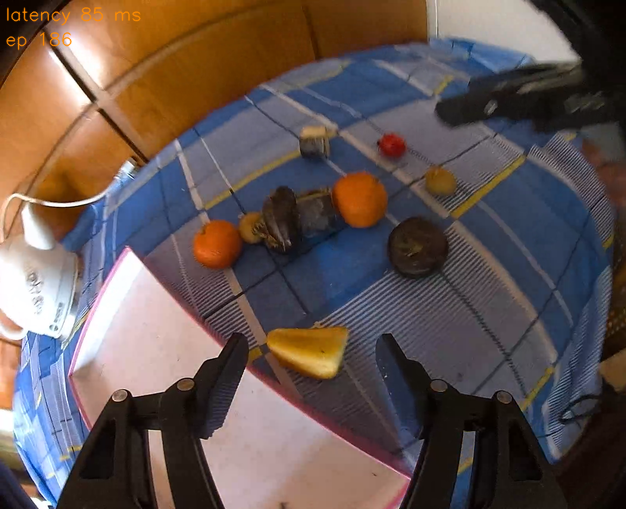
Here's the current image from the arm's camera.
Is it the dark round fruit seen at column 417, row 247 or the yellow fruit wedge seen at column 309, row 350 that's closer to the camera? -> For the dark round fruit seen at column 417, row 247 versus the yellow fruit wedge seen at column 309, row 350, closer to the camera is the yellow fruit wedge.
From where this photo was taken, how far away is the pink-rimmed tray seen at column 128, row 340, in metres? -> The range from the camera to the pink-rimmed tray seen at column 128, row 340 is 0.181 metres.
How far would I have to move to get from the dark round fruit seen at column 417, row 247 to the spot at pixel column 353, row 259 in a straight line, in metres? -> The spot at pixel column 353, row 259 lies at a distance from the dark round fruit seen at column 417, row 247 of about 0.049 metres.
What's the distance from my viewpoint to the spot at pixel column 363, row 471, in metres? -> In camera coordinates, the spot at pixel column 363, row 471 has a depth of 0.113 metres.
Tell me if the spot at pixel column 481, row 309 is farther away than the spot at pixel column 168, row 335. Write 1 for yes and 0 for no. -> 0
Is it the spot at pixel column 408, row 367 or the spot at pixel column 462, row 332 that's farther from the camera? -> Looking at the spot at pixel column 408, row 367 and the spot at pixel column 462, row 332, the one further back is the spot at pixel column 462, row 332.
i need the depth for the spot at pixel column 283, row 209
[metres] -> From the viewpoint of this photo, the spot at pixel column 283, row 209 is 0.160 metres away.
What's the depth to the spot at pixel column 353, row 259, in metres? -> The distance between the lens and the spot at pixel column 353, row 259 is 0.176 metres.
